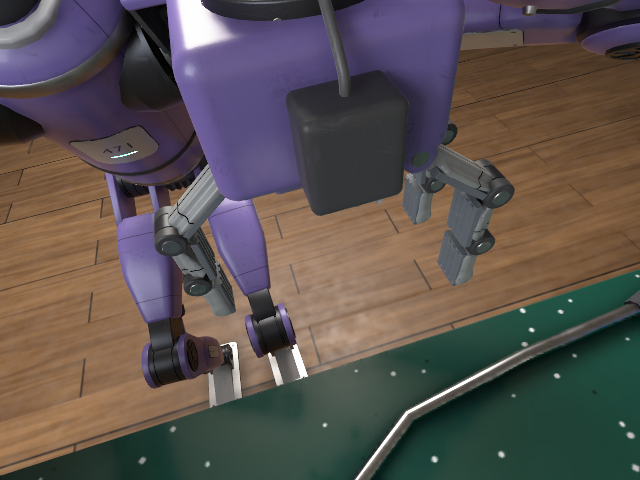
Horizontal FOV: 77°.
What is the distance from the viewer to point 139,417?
1.211 m

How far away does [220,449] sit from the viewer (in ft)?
1.408

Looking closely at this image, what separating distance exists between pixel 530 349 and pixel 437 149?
0.383 meters

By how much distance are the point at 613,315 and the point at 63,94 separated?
636 millimetres

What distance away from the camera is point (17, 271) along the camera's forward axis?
1.650 metres

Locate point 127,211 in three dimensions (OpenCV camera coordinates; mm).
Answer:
(-419, -62, 874)

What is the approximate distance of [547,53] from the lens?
2373mm

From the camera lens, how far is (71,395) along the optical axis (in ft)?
4.193

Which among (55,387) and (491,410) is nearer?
(491,410)

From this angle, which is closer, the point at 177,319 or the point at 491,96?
the point at 177,319

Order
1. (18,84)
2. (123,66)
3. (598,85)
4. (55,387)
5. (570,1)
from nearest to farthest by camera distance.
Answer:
(570,1) → (18,84) → (123,66) → (55,387) → (598,85)

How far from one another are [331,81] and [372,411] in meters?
0.401

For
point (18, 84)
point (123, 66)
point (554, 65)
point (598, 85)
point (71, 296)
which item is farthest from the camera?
point (554, 65)

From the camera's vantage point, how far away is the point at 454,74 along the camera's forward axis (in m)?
0.133

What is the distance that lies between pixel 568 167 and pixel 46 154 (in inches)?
102.88

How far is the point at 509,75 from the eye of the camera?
2256mm

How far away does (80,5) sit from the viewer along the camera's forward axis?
0.353 metres

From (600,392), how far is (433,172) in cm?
40.9

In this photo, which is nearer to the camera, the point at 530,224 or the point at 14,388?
the point at 14,388

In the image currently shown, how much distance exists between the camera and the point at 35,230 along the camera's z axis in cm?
180.2

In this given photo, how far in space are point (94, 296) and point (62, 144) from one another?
1191 mm

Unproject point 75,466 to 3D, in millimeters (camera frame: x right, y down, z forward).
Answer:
(-263, 244, 432)

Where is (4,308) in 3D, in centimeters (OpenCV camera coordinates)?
(-120.4, 26.1, 153.2)
